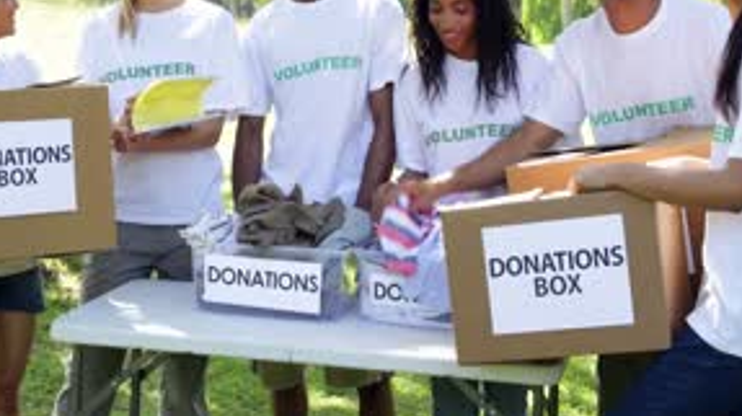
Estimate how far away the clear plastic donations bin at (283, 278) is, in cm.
278.9
